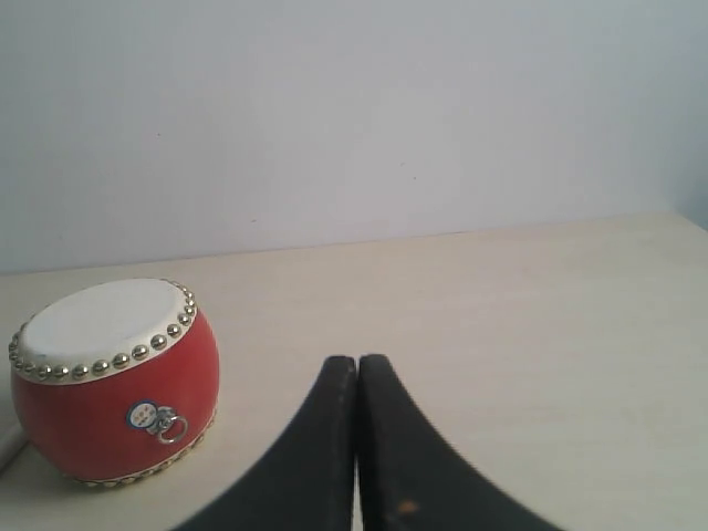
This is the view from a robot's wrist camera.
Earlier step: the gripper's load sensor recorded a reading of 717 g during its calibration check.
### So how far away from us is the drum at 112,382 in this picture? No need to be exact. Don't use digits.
three hundred thirty-eight millimetres

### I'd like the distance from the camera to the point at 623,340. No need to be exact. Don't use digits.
four hundred seventy-eight millimetres

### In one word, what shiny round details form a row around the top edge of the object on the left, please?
Studs

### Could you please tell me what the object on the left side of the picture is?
A red drum

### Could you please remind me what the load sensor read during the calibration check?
The load sensor read 717 g.

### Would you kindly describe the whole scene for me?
A red drum with a white top and a metal ring on its side sits at the left of a pale, mostly empty surface. A plain light grey wall is behind it. Dark gripper fingers reach in from the bottom of the view.

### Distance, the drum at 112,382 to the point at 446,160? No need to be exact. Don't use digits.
four hundred sixty-three millimetres

